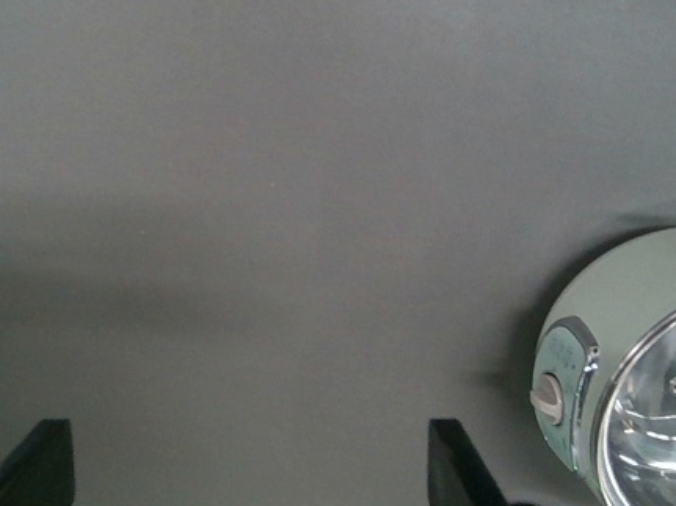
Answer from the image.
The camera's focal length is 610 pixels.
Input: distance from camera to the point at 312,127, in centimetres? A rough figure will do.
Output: 51 centimetres
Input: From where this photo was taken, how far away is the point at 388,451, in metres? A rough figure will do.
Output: 0.61 metres
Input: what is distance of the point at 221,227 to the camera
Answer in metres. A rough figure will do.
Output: 0.53 metres
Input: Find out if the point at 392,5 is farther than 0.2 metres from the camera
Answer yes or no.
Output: yes
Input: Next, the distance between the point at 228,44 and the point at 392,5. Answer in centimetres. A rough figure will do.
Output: 14 centimetres
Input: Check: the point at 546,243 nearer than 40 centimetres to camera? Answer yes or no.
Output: no
